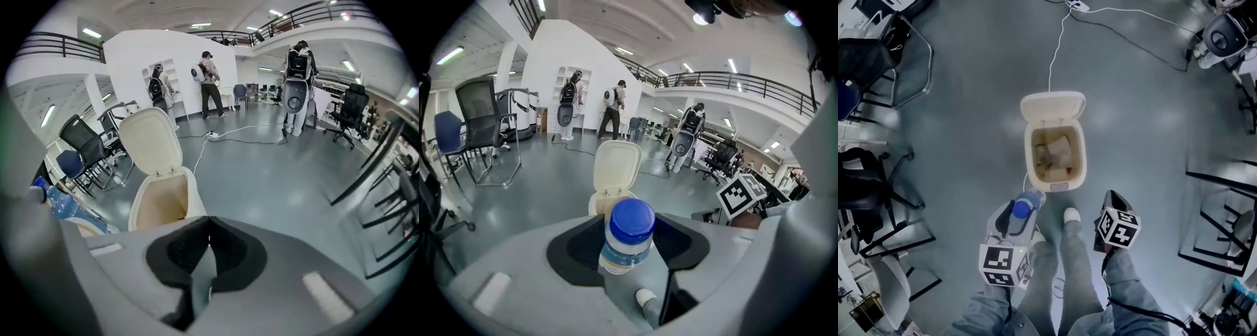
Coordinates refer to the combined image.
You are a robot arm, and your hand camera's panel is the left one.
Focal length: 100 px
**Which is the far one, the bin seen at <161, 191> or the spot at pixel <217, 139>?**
the spot at pixel <217, 139>

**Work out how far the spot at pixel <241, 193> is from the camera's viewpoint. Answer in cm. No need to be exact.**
72 centimetres

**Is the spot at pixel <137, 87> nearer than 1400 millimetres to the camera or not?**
no

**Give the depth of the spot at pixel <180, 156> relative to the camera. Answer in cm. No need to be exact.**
36 centimetres

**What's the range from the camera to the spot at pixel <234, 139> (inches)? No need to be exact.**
54 inches

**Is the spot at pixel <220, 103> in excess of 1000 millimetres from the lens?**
yes

